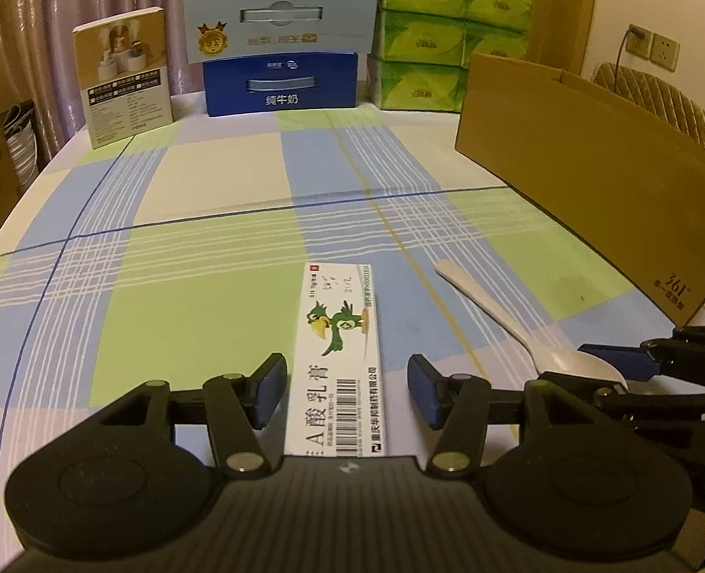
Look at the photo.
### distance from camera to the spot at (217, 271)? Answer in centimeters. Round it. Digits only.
23

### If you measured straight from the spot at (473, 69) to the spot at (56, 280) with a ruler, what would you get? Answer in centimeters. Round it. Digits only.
45

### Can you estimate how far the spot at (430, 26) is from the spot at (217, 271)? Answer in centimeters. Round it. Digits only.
46

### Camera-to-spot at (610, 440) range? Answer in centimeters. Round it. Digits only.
6

